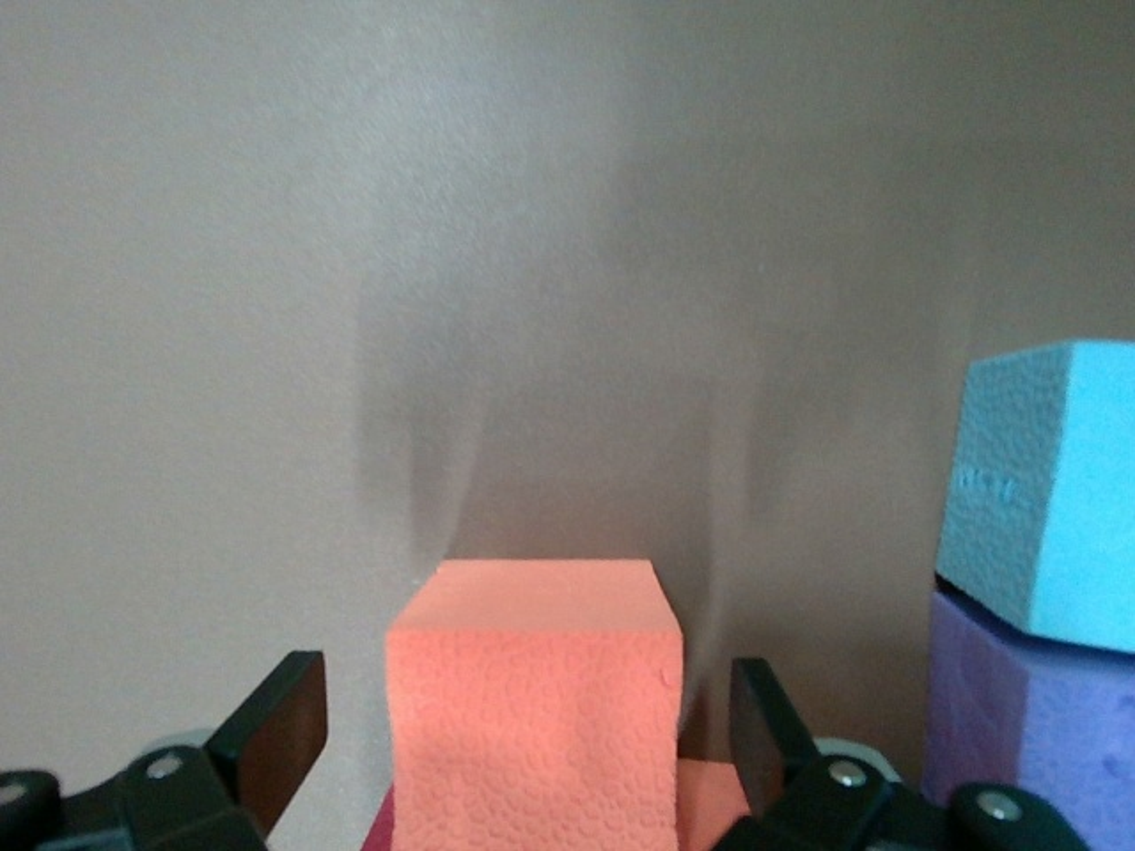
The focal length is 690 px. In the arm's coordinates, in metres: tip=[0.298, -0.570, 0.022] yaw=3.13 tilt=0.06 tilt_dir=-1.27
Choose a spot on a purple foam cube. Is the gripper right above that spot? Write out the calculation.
Purple foam cube: pixel (1038, 711)
Spot straight below the gripper: (529, 692)
Offset right in the picture ≈ 0.101 m
Offset up in the picture ≈ 0.007 m, ignoring height (the point only appears below the landing spot because of the viewpoint)
Picture right, in the arm's axes = (cos(yaw), sin(yaw)) = (cos(3.13), sin(3.13)) = (-1.000, 0.012)
Picture up, in the arm's axes = (-sin(yaw), cos(yaw)) = (-0.012, -1.000)
Move = offset right * picture right + offset up * picture up = 0.101 * (-1.000, 0.012) + 0.007 * (-0.012, -1.000) = (-0.101, -0.006) m
Goal = tip + move = (0.298, -0.570) + (-0.101, -0.006) = (0.197, -0.576) m
Length of the move = sqrt((-0.101)^2 + (-0.006)^2) = 0.101 m
Lined up (within 0.02 m)? 0.101 >= 0.02, so no
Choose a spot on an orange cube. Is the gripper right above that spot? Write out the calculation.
Orange cube: pixel (532, 701)
Spot straight below the gripper: (529, 692)
Offset right in the picture ≈ 0.004 m
Offset up in the picture ≈ 0.012 m
Picture right, in the arm's axes = (cos(yaw), sin(yaw)) = (cos(3.13), sin(3.13)) = (-1.000, 0.012)
Picture up, in the arm's axes = (-sin(yaw), cos(yaw)) = (-0.012, -1.000)
Move = offset right * picture right + offset up * picture up = 0.004 * (-1.000, 0.012) + 0.012 * (-0.012, -1.000) = (-0.004, -0.012) m
Goal = tip + move = (0.298, -0.570) + (-0.004, -0.012) = (0.294, -0.582) m
Length of the move = sqrt((-0.004)^2 + (-0.012)^2) = 0.013 m
Lined up (within 0.02 m)? 0.013 < 0.02, so yes
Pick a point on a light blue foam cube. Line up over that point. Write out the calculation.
Light blue foam cube: pixel (1043, 488)
Spot straight below the gripper: (529, 692)
Offset right in the picture ≈ 0.106 m
Offset up in the picture ≈ 0.050 m
Picture right, in the arm's axes = (cos(yaw), sin(yaw)) = (cos(3.13), sin(3.13)) = (-1.000, 0.012)
Picture up, in the arm's axes = (-sin(yaw), cos(yaw)) = (-0.012, -1.000)
Move = offset right * picture right + offset up * picture up = 0.106 * (-1.000, 0.012) + 0.050 * (-0.012, -1.000) = (-0.107, -0.049) m
Goal = tip + move = (0.298, -0.570) + (-0.107, -0.049) = (0.191, -0.619) m
Length of the move = sqrt((-0.107)^2 + (-0.049)^2) = 0.118 m
Lined up before the move (within 0.02 m)? 0.118 >= 0.02, so no
